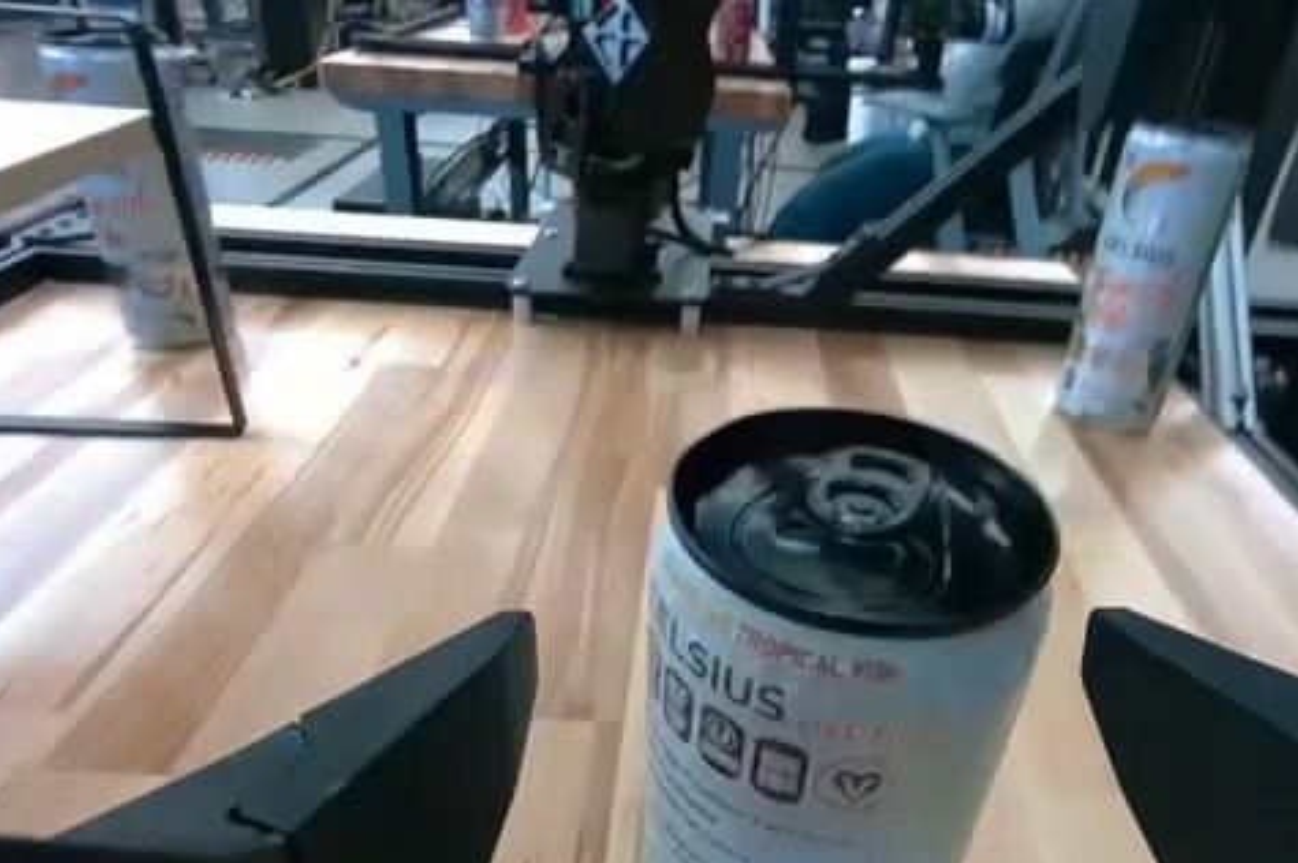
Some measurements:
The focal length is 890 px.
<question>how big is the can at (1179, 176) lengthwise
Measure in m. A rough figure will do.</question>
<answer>Roughly 0.15 m at its longest.</answer>
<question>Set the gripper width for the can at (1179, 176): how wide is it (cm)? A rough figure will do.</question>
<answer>6 cm wide.</answer>
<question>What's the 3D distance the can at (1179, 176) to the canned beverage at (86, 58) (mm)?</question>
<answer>Around 526 mm, point to point.</answer>
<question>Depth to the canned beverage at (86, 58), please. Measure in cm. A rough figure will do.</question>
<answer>42 cm, roughly.</answer>
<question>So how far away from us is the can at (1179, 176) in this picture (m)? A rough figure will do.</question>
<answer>0.42 m from the camera.</answer>
